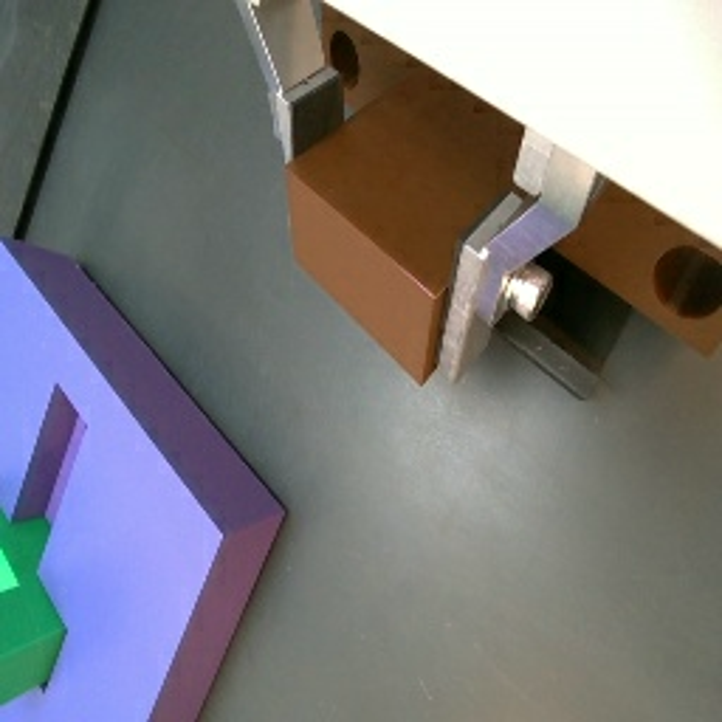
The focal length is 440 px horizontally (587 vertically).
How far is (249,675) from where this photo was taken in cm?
24.7

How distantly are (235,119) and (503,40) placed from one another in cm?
23.7

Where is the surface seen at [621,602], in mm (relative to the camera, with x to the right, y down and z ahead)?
(108, 71, 175)

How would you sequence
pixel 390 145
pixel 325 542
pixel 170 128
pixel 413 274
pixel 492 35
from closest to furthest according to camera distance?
pixel 492 35 < pixel 413 274 < pixel 390 145 < pixel 325 542 < pixel 170 128

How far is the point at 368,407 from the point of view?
0.225 metres

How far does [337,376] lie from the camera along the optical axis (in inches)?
9.19

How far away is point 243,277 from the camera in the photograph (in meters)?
0.262

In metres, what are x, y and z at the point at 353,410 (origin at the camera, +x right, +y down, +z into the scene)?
(0.001, 0.018, 0.228)

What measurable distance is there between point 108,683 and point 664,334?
281mm

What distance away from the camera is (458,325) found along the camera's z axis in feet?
0.398

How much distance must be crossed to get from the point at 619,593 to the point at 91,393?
0.259m

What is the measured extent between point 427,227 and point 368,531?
13.0 cm

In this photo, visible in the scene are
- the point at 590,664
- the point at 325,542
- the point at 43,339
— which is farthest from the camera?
the point at 43,339

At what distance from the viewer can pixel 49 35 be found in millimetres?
325

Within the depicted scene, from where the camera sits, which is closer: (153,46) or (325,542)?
(325,542)

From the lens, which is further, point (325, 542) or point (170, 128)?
point (170, 128)

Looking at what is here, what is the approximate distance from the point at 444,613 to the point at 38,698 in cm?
22.4

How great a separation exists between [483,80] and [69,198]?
0.364 meters

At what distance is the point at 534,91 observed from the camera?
0.068m

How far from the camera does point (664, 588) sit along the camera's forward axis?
0.555 feet

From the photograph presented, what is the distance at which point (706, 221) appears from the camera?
0.062 m

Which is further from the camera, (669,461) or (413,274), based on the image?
(669,461)

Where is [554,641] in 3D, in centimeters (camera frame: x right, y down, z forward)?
(8.5, 8.8, 18.4)
